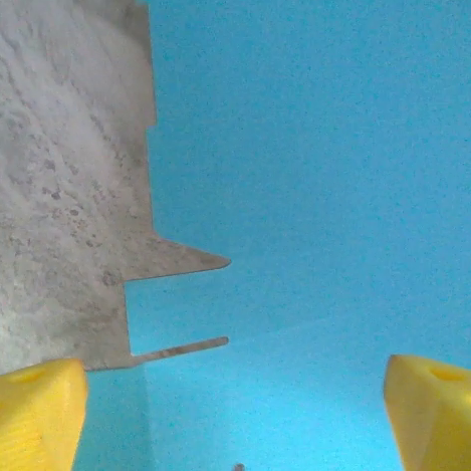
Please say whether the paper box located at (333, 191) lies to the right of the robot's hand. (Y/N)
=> Y
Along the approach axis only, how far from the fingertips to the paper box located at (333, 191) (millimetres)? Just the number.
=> 127
